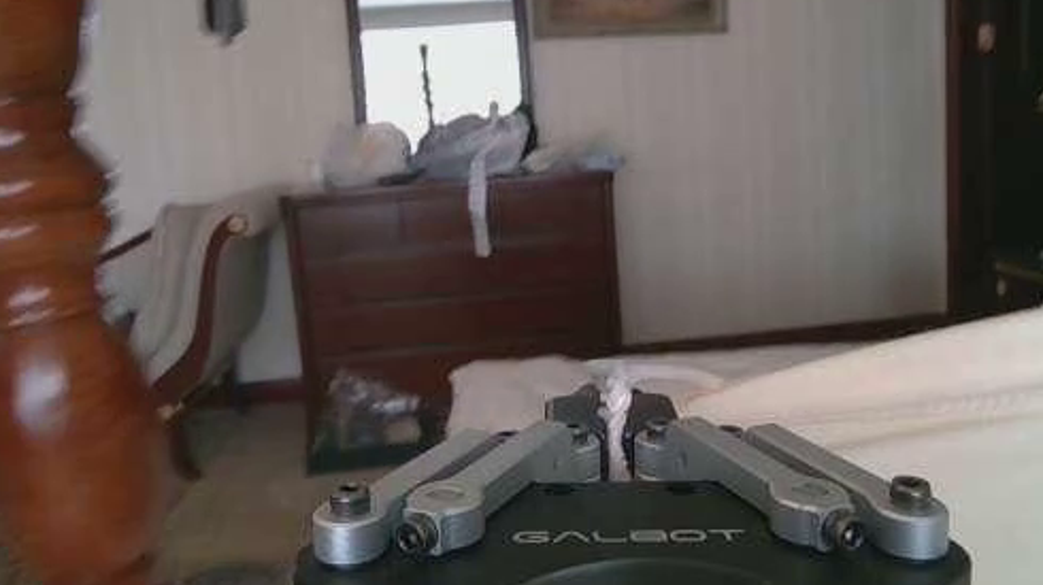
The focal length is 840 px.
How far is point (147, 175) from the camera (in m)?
3.33
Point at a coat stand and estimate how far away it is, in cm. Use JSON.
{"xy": [22, 209], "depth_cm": 37.3}
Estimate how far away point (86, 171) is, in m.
0.40
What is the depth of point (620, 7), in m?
3.46
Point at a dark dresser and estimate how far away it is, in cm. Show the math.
Position in the image: (450, 281)
Edges: (299, 327), (616, 291)
Apparent span = sqrt((616 - 299)**2 + (327 - 291)**2) = 319 px
Real span ~ 114.5 cm
Distance = focal length * real span / apparent span = 840 * 114.5 / 319 = 301.5 cm
